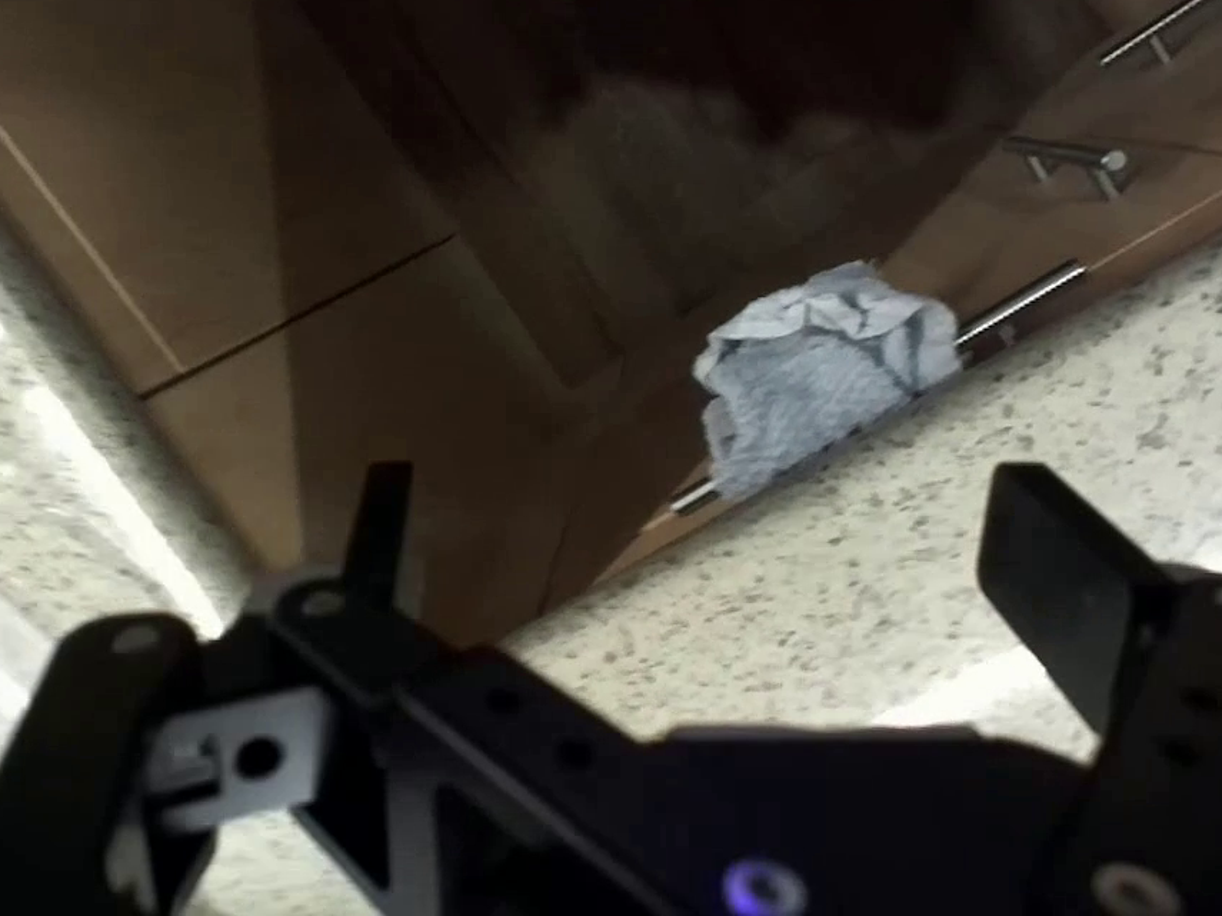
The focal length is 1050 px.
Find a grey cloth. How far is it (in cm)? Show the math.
Pixel: (839, 346)
Edges: (704, 425), (924, 297)
Apparent size = √((924 - 704)² + (425 - 297)²) = 255 px
Physical size ≈ 12.4 cm
Depth = focal length · physical size / apparent size = 1050 · 12.4 / 255 = 51.1 cm
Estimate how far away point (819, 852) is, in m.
0.079
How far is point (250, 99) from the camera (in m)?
0.865
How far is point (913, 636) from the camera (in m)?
0.406
